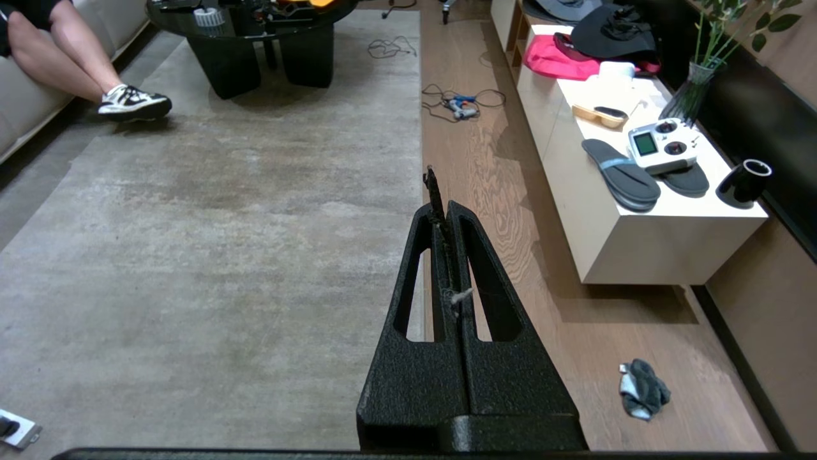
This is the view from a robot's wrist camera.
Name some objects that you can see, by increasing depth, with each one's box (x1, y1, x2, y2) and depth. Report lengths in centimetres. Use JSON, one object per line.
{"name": "black cup", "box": [717, 159, 772, 209], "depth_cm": 100.6}
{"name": "gray slipper", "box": [581, 139, 661, 211], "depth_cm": 102.8}
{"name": "gray slipper", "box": [656, 163, 710, 197], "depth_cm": 106.8}
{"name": "gray cloth", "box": [620, 359, 671, 421], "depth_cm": 108.2}
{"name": "white cabinet", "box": [516, 65, 767, 285], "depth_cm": 108.8}
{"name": "white remote controller", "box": [628, 118, 701, 175], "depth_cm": 109.8}
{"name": "glass vase", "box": [660, 62, 716, 126], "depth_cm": 119.1}
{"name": "gray rug", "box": [0, 10, 422, 460], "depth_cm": 134.9}
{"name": "pink cap", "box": [523, 34, 600, 80], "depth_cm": 146.7}
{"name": "black hat", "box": [571, 4, 656, 59], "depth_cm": 155.3}
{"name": "black round coffee table", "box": [146, 0, 357, 99], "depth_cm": 163.3}
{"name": "blue power tool", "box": [446, 95, 479, 120], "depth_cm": 204.1}

